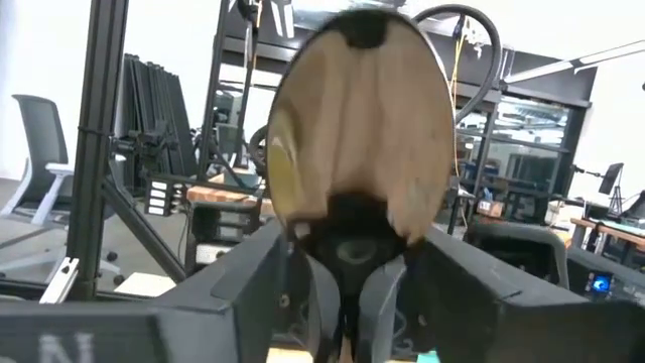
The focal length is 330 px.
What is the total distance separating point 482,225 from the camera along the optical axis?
159 mm

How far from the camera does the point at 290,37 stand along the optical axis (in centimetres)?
370.1

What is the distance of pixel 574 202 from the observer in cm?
362.2

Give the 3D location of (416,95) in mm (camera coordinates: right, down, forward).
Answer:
(20, -18, 70)

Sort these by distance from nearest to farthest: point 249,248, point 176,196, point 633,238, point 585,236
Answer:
point 249,248 → point 176,196 → point 633,238 → point 585,236

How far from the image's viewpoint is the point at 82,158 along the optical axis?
0.466m

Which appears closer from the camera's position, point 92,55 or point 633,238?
point 92,55

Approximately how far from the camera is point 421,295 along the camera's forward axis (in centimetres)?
9.1

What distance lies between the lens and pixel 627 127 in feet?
12.388

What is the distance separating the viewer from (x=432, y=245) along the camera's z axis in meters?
0.084

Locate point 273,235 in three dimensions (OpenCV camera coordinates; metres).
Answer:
(-0.013, 0.016, 0.091)

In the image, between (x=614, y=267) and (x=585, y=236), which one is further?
(x=585, y=236)

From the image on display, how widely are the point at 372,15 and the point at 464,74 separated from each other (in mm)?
4709

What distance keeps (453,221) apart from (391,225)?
512.3cm

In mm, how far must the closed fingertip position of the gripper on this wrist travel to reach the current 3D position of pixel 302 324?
54

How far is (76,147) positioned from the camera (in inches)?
18.55

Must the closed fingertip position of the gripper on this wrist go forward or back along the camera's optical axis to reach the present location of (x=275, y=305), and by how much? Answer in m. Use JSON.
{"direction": "back", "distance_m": 0.018}

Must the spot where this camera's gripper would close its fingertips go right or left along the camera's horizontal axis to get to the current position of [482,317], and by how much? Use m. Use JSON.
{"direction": "right", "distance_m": 0.021}

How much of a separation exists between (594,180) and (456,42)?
7.529 ft

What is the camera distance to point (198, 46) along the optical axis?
343.5cm

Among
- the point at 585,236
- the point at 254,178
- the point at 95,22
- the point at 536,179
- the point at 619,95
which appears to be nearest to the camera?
the point at 95,22

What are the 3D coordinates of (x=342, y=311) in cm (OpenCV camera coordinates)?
(0.6, 3.9, 9.5)

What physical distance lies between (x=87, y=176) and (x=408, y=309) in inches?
19.78

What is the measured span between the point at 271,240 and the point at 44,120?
7.925 feet

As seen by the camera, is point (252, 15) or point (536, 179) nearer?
point (252, 15)

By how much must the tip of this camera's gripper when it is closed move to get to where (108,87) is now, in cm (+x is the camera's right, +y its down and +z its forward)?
(-31.3, -14.8, 35.3)

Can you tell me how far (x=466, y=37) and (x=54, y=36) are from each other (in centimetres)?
452.5
